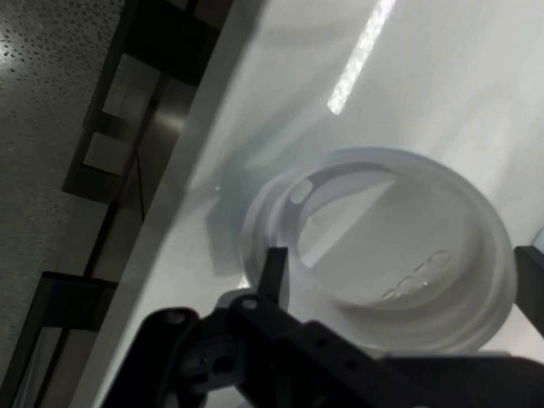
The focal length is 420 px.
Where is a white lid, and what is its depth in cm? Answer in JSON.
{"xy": [388, 228], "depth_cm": 18.4}
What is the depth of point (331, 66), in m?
0.15
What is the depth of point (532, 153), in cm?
20.6
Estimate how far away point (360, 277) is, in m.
0.19
